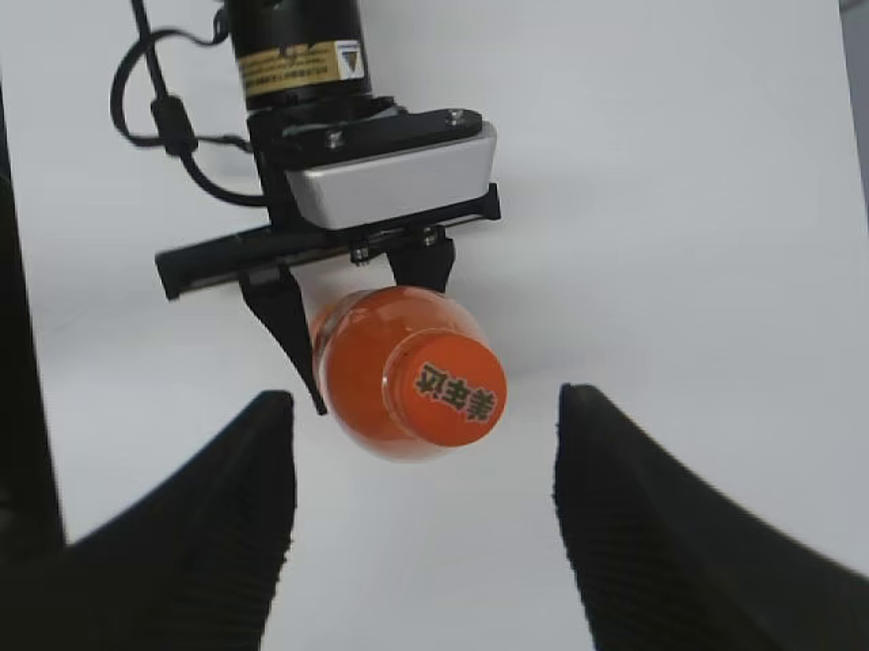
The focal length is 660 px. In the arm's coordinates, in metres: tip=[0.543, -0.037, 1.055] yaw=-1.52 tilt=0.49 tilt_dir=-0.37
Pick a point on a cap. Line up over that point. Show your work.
Cap: at (447, 384)
Spot straight below the gripper: (377, 397)
Offset right in the image ≈ 0.016 m
Offset up in the image ≈ 0.004 m
Image right, in the arm's axes = (cos(yaw), sin(yaw)) = (cos(-1.52), sin(-1.52)) = (0.051, -0.999)
Image up, in the arm's axes = (-sin(yaw), cos(yaw)) = (0.999, 0.051)
Move = offset right * image right + offset up * image up = 0.016 * (0.051, -0.999) + 0.004 * (0.999, 0.051) = (0.005, -0.016) m
Target = tip + move = (0.543, -0.037) + (0.005, -0.016) = (0.548, -0.053) m
Distance to move = sqrt(0.005^2 + (-0.016)^2) = 0.017 m
Already lined up (within 0.02 m)? 0.017 < 0.02, so yes
